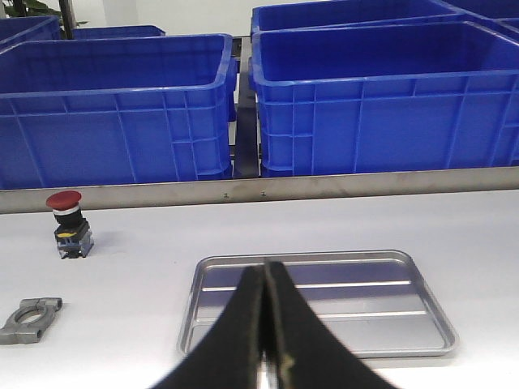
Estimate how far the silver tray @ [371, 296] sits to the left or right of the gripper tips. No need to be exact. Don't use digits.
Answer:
One hundred nine millimetres to the right
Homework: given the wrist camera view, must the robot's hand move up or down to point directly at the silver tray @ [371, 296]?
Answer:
Down
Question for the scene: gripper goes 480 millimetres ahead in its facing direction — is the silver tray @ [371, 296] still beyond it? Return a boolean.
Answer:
False
